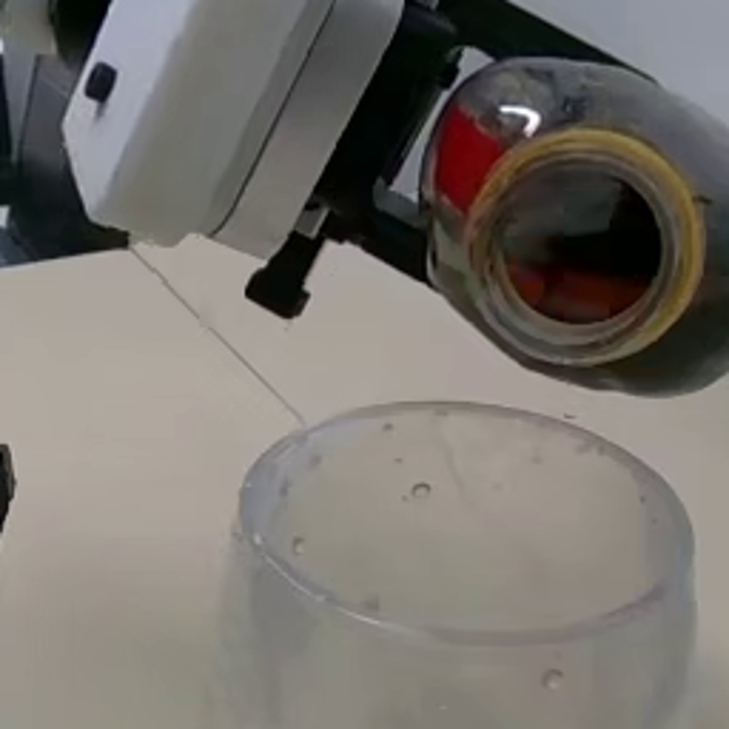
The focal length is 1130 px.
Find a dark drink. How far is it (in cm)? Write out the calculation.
Position in the image: (656, 323)
Edges: (519, 359), (684, 100)
Size in pixels = √((684 − 519)² + (359 − 100)²) = 307 px
Physical size ≈ 4.1 cm
Distance from the camera = focal length × physical size / size in pixels = 1130 × 4.1 / 307 = 15.1 cm
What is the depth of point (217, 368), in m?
0.574
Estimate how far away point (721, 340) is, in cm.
14.8
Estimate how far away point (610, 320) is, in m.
0.148
